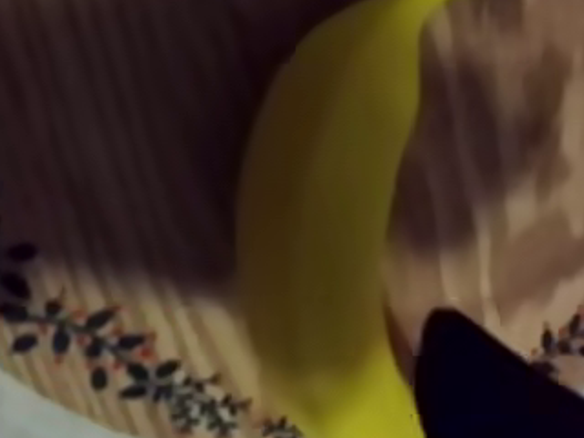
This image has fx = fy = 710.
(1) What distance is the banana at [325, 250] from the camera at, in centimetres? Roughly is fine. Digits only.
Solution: 14
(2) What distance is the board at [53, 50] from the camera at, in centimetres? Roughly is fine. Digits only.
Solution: 14
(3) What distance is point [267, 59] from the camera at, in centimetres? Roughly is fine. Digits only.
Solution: 16
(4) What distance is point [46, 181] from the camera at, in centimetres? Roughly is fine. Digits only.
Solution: 15
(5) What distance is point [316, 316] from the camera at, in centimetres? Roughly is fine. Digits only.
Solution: 15
